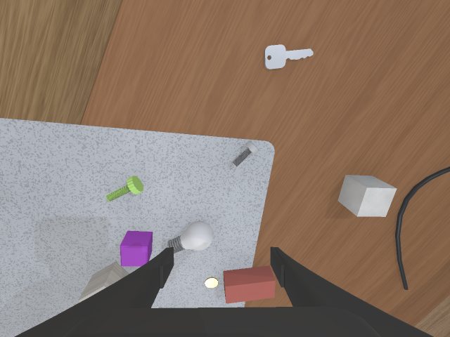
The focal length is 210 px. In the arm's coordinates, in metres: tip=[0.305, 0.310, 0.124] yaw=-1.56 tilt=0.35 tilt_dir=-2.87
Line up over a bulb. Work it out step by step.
Bulb: pixel (193, 237)
Where the gripper would land: (213, 184)
Error right in the image ≈ -0.024 m
Error up in the image ≈ -0.050 m
Image right, in the arm's axes = (cos(yaw), sin(yaw)) = (cos(-1.56), sin(-1.56)) = (0.011, -1.000)
Image up, in the arm's axes = (-sin(yaw), cos(yaw)) = (1.000, 0.011)
Move = error right * image right + error up * image up = -0.024 * (0.011, -1.000) + (-0.050) * (1.000, 0.011) = (-0.050, 0.023) m
Goal = tip + move = (0.305, 0.310) + (-0.050, 0.023) = (0.255, 0.333) m
Length of the move = sqrt((-0.050)^2 + 0.023^2) = 0.055 m
Lined up already (within 0.02 m)? 0.055 >= 0.02, so no
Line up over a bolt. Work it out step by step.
Bolt: pixel (246, 152)
Where the gripper would land: (213, 184)
Error right in the image ≈ 0.035 m
Error up in the image ≈ 0.040 m
Image right, in the arm's axes = (cos(yaw), sin(yaw)) = (cos(-1.56), sin(-1.56)) = (0.011, -1.000)
Image up, in the arm's axes = (-sin(yaw), cos(yaw)) = (1.000, 0.011)
Move = error right * image right + error up * image up = 0.035 * (0.011, -1.000) + 0.040 * (1.000, 0.011) = (0.040, -0.035) m
Goal = tip + move = (0.305, 0.310) + (0.040, -0.035) = (0.345, 0.275) m
Length of the move = sqrt(0.040^2 + (-0.035)^2) = 0.053 m
Lined up already (within 0.02 m)? 0.053 >= 0.02, so no
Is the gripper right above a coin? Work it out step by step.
Coin: pixel (211, 282)
Where the gripper would land: (213, 184)
Error right in the image ≈ -0.006 m
Error up in the image ≈ -0.150 m
Image right, in the arm's axes = (cos(yaw), sin(yaw)) = (cos(-1.56), sin(-1.56)) = (0.011, -1.000)
Image up, in the arm's axes = (-sin(yaw), cos(yaw)) = (1.000, 0.011)
Move = error right * image right + error up * image up = -0.006 * (0.011, -1.000) + (-0.150) * (1.000, 0.011) = (-0.150, 0.004) m
Goal = tip + move = (0.305, 0.310) + (-0.150, 0.004) = (0.155, 0.314) m
Length of the move = sqrt((-0.150)^2 + 0.004^2) = 0.150 m
Lined up (within 0.02 m)? 0.150 >= 0.02, so no
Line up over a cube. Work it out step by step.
Cube: pixel (136, 248)
Where the gripper would land: (213, 184)
Error right in the image ≈ -0.087 m
Error up in the image ≈ -0.060 m
Image right, in the arm's axes = (cos(yaw), sin(yaw)) = (cos(-1.56), sin(-1.56)) = (0.011, -1.000)
Image up, in the arm's axes = (-sin(yaw), cos(yaw)) = (1.000, 0.011)
Move = error right * image right + error up * image up = -0.087 * (0.011, -1.000) + (-0.060) * (1.000, 0.011) = (-0.061, 0.086) m
Goal = tip + move = (0.305, 0.310) + (-0.061, 0.086) = (0.244, 0.396) m
Length of the move = sqrt((-0.061)^2 + 0.086^2) = 0.105 m
Lined up already (within 0.02 m)? 0.105 >= 0.02, so no
